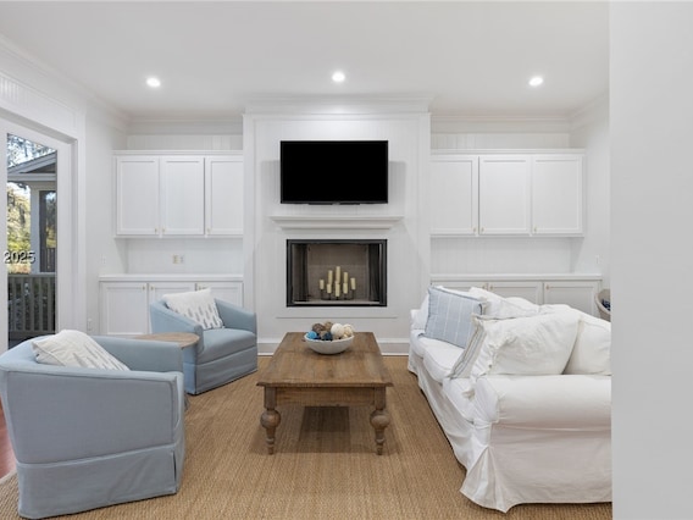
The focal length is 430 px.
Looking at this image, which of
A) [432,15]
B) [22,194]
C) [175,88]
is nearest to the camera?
[432,15]

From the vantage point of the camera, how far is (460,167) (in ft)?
16.5

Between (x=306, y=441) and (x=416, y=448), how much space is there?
65 cm

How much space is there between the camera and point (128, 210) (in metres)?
4.98

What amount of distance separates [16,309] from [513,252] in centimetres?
520

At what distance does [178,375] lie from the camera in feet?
7.46

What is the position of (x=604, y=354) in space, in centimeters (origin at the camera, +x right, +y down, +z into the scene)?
(123, 45, 210)

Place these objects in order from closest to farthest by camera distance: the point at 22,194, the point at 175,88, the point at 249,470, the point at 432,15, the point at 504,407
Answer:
the point at 504,407 < the point at 249,470 < the point at 432,15 < the point at 22,194 < the point at 175,88

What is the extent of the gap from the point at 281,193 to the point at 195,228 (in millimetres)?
1186

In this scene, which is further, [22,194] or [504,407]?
[22,194]

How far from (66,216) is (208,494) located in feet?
11.4

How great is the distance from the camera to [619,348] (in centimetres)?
70

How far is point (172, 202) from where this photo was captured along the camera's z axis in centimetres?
497

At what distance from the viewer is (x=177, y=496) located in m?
1.98

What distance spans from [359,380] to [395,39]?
103 inches

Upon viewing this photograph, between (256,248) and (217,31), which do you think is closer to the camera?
(217,31)

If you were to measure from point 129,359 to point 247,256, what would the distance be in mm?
2272

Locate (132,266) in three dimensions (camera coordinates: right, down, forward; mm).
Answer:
(-2686, 85, 5289)

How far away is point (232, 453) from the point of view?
2.42 m

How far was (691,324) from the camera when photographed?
54cm

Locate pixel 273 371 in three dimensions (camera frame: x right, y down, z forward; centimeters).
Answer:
(-44, 67, 257)

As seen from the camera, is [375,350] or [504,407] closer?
[504,407]

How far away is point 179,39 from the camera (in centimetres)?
334
